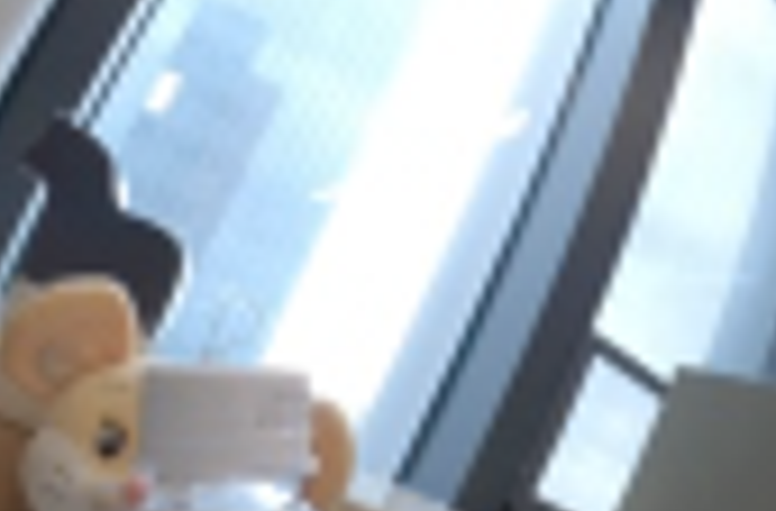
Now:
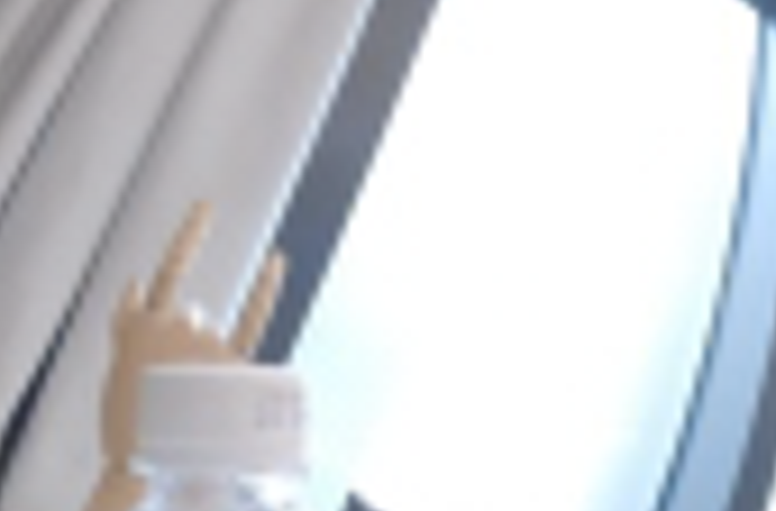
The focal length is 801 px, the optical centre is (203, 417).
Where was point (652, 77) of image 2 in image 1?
out of view
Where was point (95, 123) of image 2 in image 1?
out of view
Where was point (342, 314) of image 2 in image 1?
[159, 62]
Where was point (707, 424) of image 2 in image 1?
[542, 204]
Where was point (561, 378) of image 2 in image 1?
[385, 142]
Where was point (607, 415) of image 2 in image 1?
[434, 183]
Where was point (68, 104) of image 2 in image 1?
out of view
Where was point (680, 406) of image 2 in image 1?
[516, 187]
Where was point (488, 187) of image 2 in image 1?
out of view
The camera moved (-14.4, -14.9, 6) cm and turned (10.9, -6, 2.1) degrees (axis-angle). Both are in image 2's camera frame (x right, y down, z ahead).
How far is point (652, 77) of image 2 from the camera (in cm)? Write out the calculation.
Same point in image 1: out of view, so can't triangulate
Depth: about 111.9 cm
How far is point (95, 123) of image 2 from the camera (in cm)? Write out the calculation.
Same point in image 1: out of view, so can't triangulate
Depth: about 70.0 cm
